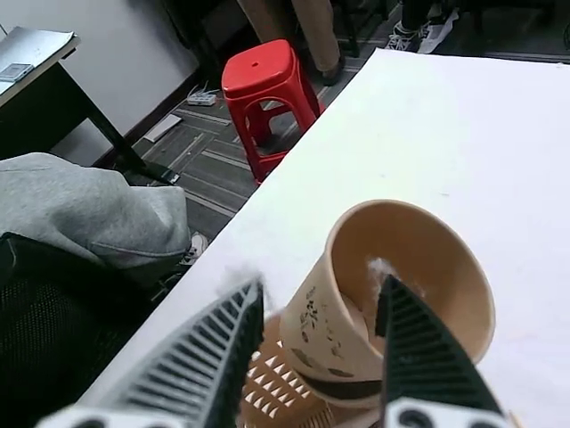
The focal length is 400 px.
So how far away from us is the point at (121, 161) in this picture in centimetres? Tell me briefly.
Maybe 195.5cm.
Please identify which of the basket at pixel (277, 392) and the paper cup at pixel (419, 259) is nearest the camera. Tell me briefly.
Closer: the paper cup
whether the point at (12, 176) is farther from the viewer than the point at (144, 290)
Nope.
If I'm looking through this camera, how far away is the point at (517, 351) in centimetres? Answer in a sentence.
The depth is 33.3cm.
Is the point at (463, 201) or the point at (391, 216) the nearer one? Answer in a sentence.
Pretty sure it's the point at (391, 216).
